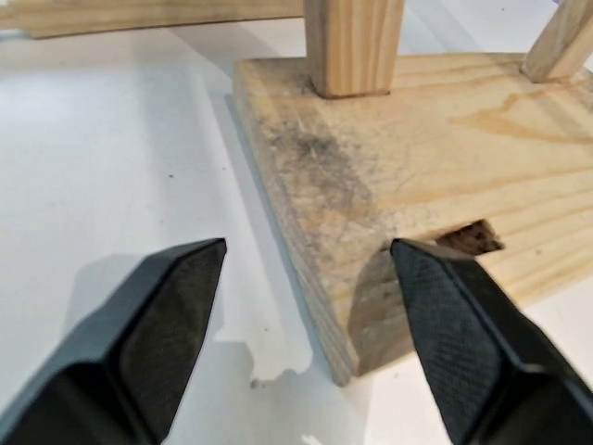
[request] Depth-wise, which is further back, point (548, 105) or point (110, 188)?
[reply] Point (548, 105)
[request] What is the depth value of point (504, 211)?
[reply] 11.8 cm
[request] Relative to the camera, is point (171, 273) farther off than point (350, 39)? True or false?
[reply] False
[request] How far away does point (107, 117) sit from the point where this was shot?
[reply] 14.5 cm
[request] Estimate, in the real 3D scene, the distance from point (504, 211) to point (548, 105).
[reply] 10.4 cm
